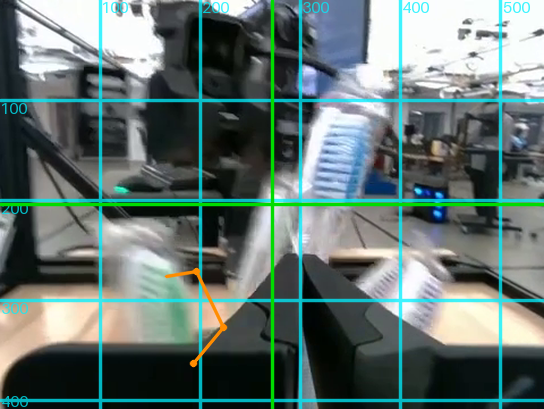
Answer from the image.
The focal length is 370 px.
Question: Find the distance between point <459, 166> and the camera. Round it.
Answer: 5.0 meters

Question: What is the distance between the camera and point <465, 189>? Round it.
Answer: 5.1 meters

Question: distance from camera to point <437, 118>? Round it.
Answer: 5.3 meters

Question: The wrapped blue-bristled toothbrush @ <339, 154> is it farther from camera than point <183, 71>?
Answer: No

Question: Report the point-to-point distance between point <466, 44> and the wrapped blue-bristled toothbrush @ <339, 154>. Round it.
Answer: 5.9 meters

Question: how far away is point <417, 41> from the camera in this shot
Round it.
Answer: 5.1 meters

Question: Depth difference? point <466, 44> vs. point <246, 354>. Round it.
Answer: 4.9 meters

